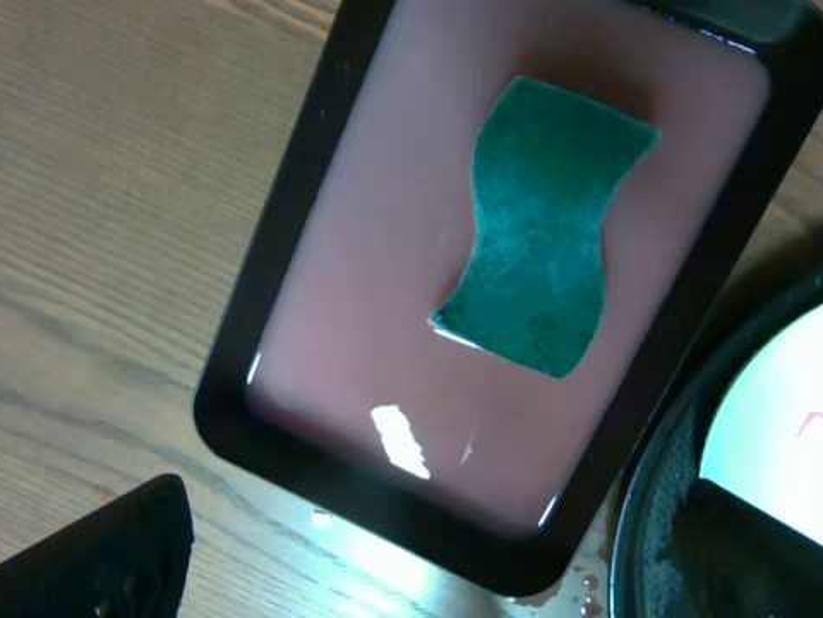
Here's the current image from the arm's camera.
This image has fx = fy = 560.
Question: Sideways, where's the sponge compared to the fingertips? Answer in a sentence.
Answer: To be in line with the sponge, the fingertips should slide 0.049 m right.

Question: Along the approach vector, what's the offset from the TCP to the sponge? Answer in a sentence.
Answer: Counting only the direction the gripper points, the sponge is ahead of the jaw tips by 0.157 m.

